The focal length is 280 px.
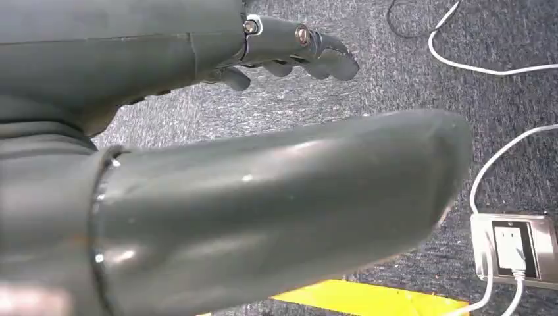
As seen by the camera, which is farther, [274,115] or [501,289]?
[274,115]

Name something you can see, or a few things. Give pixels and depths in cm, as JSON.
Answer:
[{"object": "floor socket", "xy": [516, 246], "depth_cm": 42.2}]

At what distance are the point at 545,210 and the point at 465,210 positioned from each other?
10.4 cm

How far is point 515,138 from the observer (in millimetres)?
461

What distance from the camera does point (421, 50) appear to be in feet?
1.885

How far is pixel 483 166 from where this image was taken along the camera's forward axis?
472 millimetres

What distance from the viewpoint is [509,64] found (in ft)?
1.626

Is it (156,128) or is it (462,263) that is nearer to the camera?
(462,263)

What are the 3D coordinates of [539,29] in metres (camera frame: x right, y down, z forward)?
(0.448, -0.228, 0.490)

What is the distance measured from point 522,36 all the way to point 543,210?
310mm

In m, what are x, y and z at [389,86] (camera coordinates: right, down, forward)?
(0.219, -0.152, 0.586)

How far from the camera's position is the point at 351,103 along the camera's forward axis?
61.5cm

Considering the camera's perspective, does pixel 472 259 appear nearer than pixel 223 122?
Yes

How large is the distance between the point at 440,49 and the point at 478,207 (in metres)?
0.316

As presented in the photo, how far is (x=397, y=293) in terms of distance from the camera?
18.94 inches

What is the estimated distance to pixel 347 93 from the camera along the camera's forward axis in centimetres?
62.5

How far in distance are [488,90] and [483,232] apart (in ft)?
0.824

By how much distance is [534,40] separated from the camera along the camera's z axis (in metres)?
0.489
